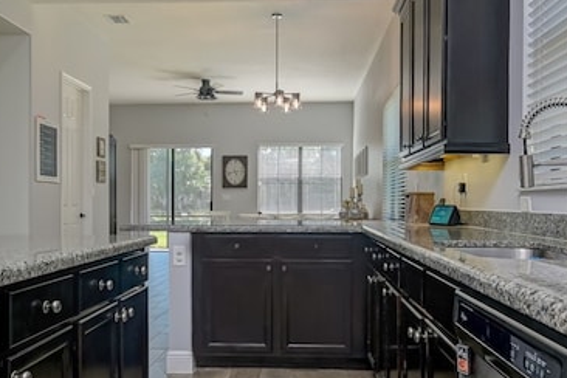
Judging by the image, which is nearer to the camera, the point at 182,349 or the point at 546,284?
the point at 546,284

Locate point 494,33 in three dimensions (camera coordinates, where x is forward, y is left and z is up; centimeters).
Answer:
(275, -101, 74)

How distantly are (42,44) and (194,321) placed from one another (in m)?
3.14

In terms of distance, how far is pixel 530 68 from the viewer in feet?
8.41

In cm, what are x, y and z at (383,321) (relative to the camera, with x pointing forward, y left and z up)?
(289, -51, -67)

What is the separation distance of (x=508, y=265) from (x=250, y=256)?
8.06ft

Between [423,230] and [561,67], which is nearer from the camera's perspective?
[561,67]

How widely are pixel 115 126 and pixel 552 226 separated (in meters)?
9.83

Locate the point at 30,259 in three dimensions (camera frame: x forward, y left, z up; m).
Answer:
(1.46, 0.66, -0.18)

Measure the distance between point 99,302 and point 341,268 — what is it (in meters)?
2.02

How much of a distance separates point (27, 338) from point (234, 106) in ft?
32.1

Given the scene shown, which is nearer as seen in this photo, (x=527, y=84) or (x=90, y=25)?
(x=527, y=84)

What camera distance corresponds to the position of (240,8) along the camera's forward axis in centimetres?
581

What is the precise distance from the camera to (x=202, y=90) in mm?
8486

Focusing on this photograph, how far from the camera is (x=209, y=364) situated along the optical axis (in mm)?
3775

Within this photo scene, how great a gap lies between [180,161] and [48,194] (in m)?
5.82

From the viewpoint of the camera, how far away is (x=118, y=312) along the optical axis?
82.0 inches

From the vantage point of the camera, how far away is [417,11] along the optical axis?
330cm

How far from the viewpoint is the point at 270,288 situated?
367cm

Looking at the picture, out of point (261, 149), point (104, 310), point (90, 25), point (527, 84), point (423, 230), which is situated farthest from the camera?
point (261, 149)

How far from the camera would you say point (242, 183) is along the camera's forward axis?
1091cm

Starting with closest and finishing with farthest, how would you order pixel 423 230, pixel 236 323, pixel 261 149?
pixel 423 230
pixel 236 323
pixel 261 149

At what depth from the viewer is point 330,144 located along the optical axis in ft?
36.0
